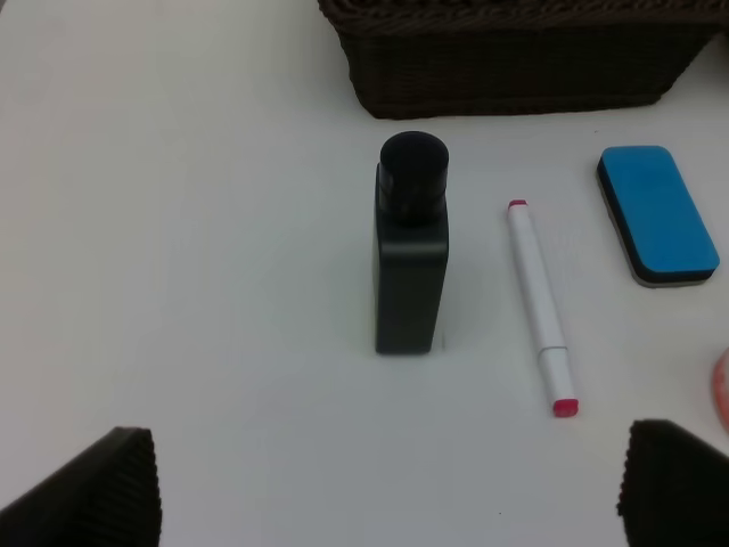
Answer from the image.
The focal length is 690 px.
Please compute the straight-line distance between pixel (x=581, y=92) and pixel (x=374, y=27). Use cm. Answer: 17.3 centimetres
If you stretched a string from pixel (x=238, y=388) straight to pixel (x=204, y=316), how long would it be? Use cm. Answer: 5.5 centimetres
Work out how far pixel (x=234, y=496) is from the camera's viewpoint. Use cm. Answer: 36.3 centimetres
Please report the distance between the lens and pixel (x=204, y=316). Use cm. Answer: 42.5 centimetres
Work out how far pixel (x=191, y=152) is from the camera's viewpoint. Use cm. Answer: 50.7 centimetres
